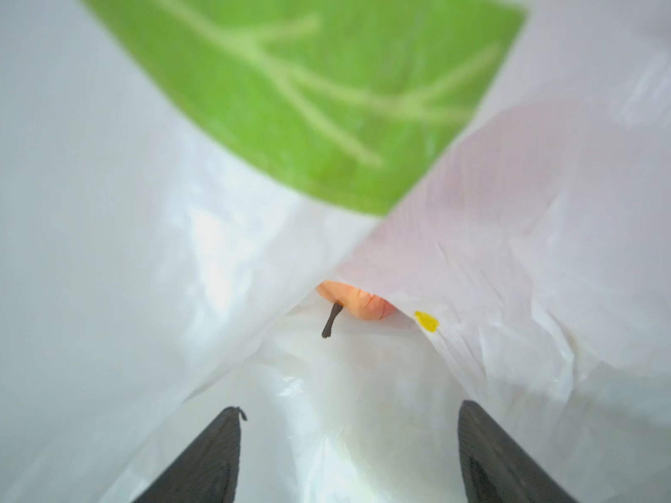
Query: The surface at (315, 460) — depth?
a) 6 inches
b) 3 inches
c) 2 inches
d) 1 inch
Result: a) 6 inches
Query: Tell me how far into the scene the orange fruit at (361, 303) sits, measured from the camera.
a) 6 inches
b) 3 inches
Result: a) 6 inches
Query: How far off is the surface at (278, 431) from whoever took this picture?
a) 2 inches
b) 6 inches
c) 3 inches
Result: b) 6 inches
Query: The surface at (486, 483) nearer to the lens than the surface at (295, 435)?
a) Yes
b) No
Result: a) Yes
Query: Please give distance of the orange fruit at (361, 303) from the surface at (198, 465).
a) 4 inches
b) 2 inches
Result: a) 4 inches
